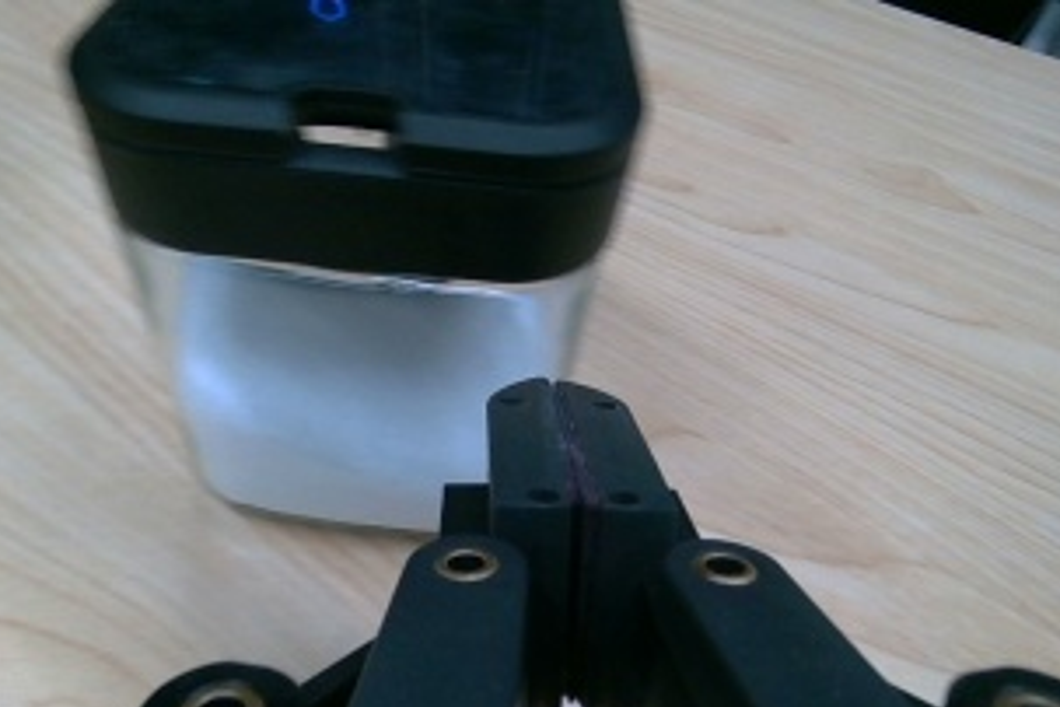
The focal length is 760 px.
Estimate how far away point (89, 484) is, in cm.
15.1
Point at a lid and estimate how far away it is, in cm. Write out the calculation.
Pixel: (348, 120)
Edges: (96, 140), (631, 140)
Size in the image = 631 - 96 = 535 px
True size: about 6.3 cm
Depth = focal length * true size / size in the image = 760 * 6.3 / 535 = 8.9 cm
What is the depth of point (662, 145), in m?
0.263
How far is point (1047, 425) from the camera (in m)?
0.189
